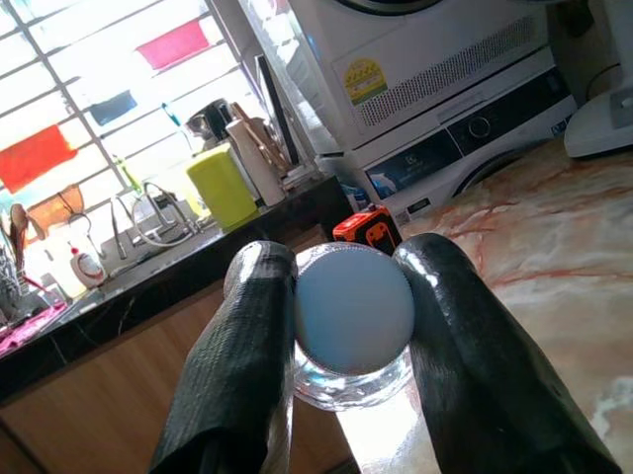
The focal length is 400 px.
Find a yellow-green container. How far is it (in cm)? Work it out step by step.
Position in the image: (214, 173)
Edges: (203, 198), (242, 178)
Size in the image = sqrt((242 - 203)^2 + (198 - 178)^2) = 44 px
True size: about 12.1 cm
Distance from the camera = focal length * true size / size in the image = 400 * 12.1 / 44 = 110.0 cm
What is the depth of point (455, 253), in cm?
9.0
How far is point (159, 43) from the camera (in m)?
1.389
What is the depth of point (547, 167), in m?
0.672
